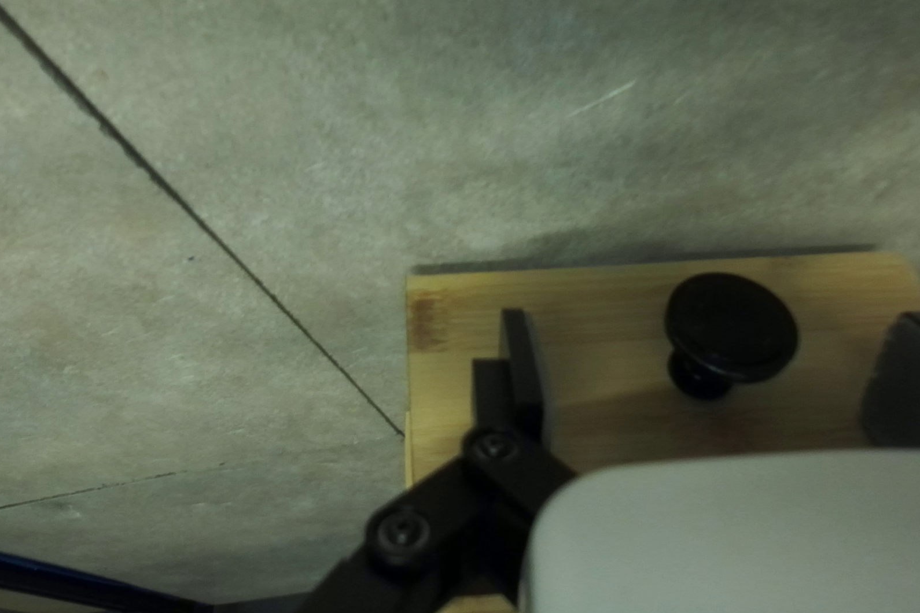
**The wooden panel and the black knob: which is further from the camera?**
the wooden panel

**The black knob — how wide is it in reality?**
31 mm

